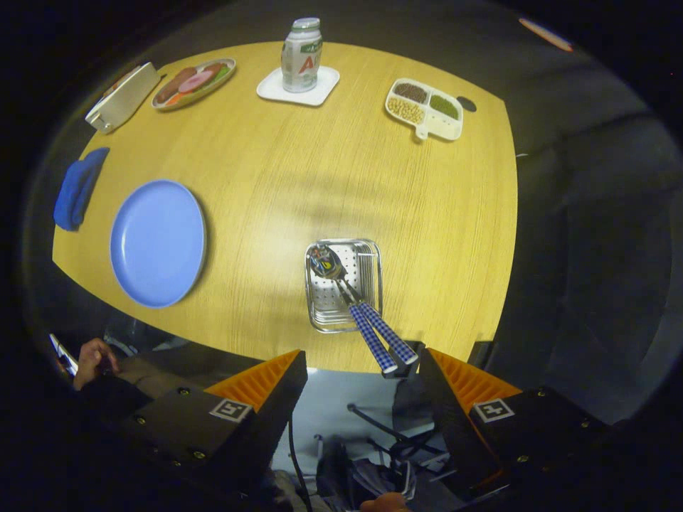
Q1. Which is nearer in depth, pixel (484, 125) or pixel (210, 307)?
A1. pixel (210, 307)

Q2. Tell me the distance from the viewpoint to pixel (214, 178).
A2. 12.0 inches

Q3. What depth does the camera see pixel (294, 169) at?
A3. 12.6 inches

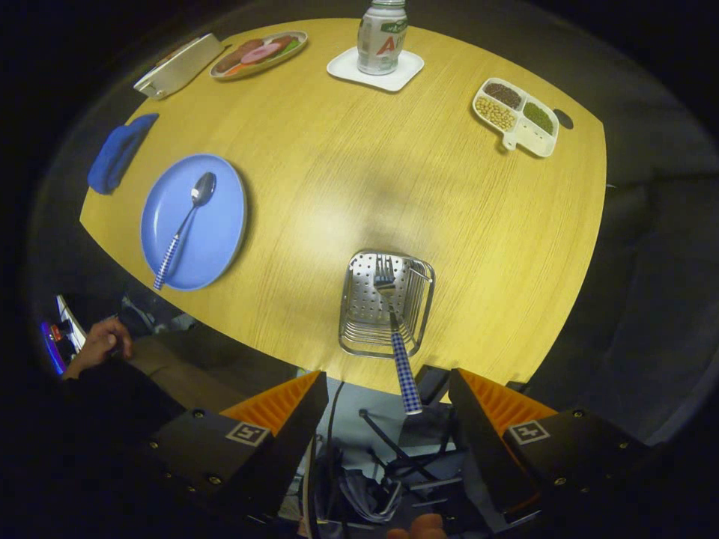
Q4. Tell me the distance from the viewpoint to pixel (546, 288).
A4. 11.6 inches

Q5. What depth does the camera see pixel (299, 150) at?
A5. 11.2 inches

